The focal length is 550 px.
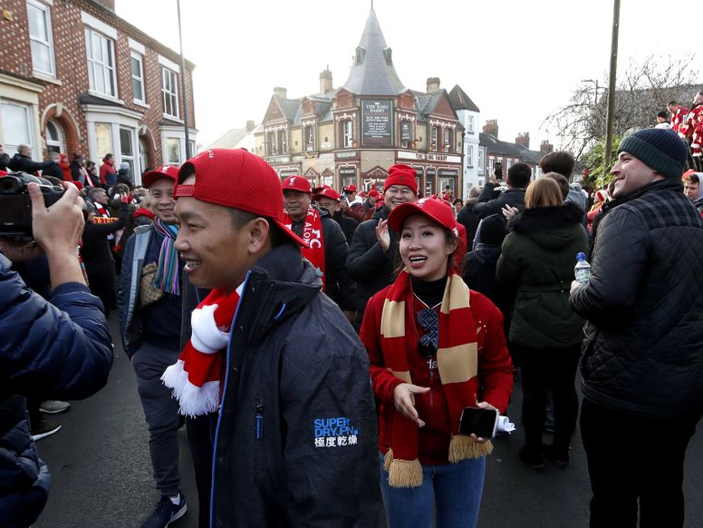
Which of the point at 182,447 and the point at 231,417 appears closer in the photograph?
the point at 231,417

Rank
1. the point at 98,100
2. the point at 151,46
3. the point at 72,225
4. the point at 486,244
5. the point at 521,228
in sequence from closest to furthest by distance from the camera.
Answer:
the point at 72,225 < the point at 521,228 < the point at 486,244 < the point at 98,100 < the point at 151,46

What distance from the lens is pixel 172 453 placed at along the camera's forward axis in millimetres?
3440

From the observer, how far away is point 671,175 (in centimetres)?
246

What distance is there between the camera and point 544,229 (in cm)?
398

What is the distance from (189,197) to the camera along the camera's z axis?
63.9 inches

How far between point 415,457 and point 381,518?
59.9 inches

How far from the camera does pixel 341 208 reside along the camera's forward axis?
11.3 meters

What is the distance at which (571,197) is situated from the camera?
18.2ft

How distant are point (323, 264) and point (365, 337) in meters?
2.53

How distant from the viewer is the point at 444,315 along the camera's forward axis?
7.69 ft

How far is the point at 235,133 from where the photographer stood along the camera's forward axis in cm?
7592

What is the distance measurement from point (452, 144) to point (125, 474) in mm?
51271

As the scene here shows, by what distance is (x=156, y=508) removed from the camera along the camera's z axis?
3.51m

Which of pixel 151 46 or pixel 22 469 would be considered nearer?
pixel 22 469

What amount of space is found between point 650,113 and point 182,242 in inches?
859

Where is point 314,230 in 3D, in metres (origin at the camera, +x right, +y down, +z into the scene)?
(-0.32, -0.29, 4.90)

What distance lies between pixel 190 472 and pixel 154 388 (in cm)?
111

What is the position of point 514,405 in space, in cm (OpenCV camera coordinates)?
(163, 141, 533)

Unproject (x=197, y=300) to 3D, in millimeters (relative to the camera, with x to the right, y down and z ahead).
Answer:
(-725, 177, 2647)

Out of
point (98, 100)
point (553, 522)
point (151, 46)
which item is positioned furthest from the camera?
point (151, 46)

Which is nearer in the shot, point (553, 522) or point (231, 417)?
point (231, 417)

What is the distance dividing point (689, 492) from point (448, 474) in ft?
8.12
